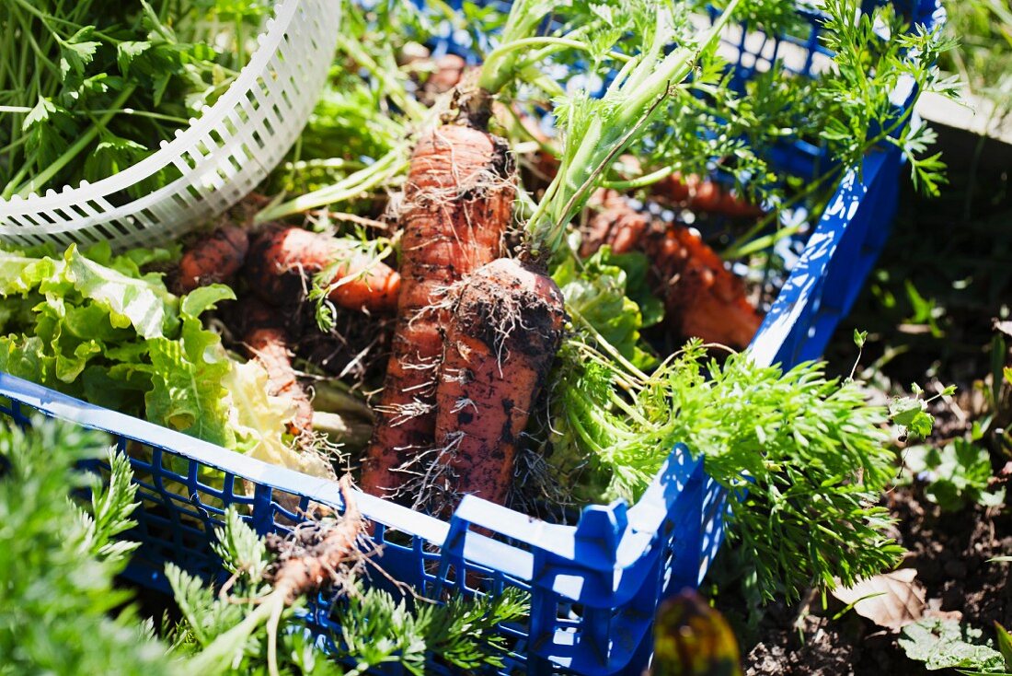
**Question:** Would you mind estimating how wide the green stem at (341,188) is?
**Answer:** 8mm

